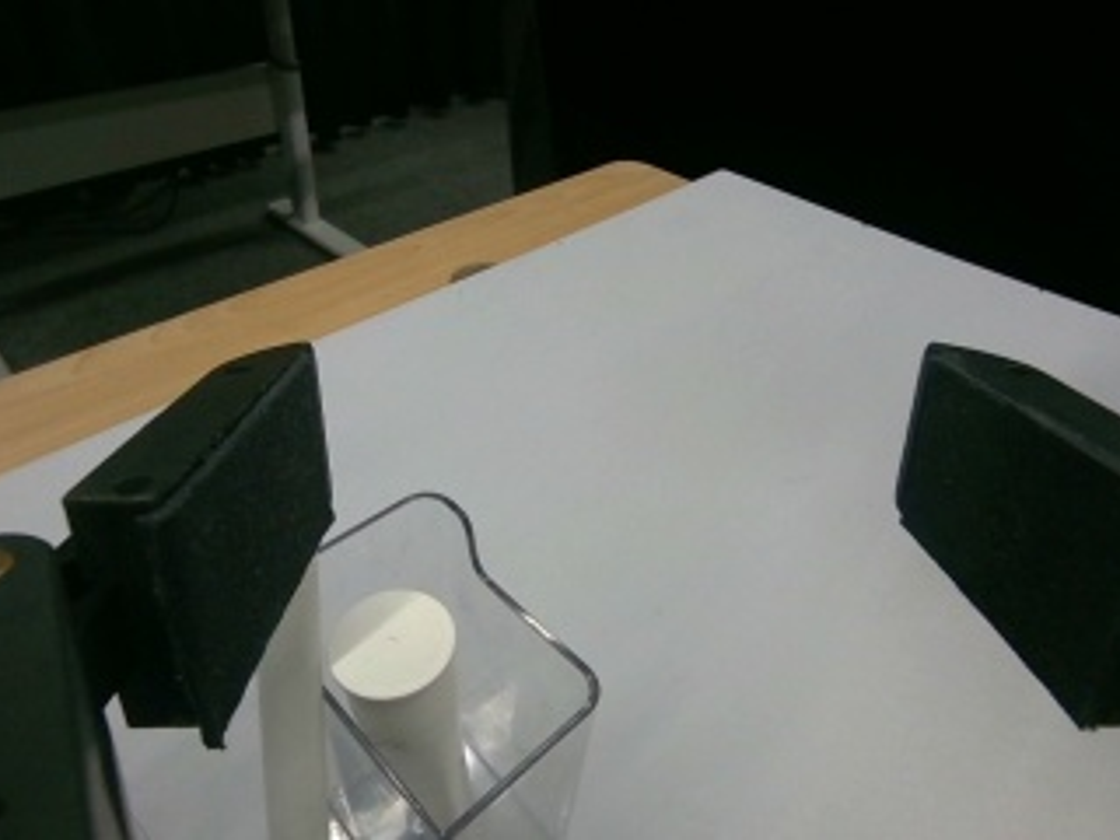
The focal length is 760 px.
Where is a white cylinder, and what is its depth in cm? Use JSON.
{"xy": [393, 645], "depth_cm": 17.2}
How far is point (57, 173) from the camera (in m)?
1.479
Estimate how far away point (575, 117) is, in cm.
139.9
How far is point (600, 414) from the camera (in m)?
0.372
